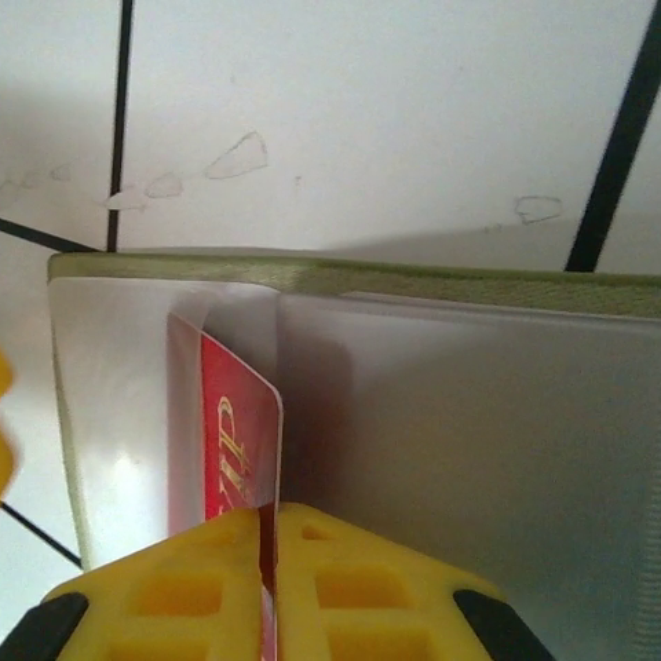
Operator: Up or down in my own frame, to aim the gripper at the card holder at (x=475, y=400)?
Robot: up
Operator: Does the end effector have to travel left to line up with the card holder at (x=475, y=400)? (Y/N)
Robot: N
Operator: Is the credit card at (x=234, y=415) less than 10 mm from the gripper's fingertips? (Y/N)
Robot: N
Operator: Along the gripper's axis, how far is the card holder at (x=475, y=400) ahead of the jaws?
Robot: around 0.007 m
